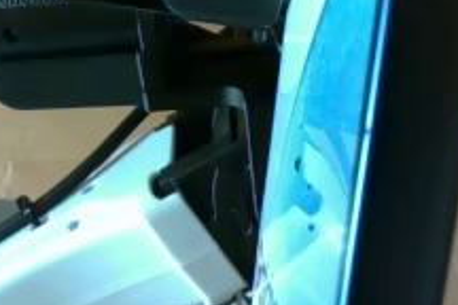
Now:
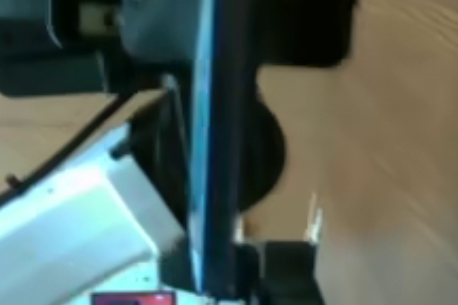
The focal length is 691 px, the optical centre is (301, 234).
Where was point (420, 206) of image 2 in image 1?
out of view
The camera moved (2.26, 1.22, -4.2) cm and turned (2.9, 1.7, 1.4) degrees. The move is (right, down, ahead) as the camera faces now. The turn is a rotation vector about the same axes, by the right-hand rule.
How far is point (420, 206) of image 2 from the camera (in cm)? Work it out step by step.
Same point in image 1: out of view, so can't triangulate
Depth by eye ≈ 58.5 cm
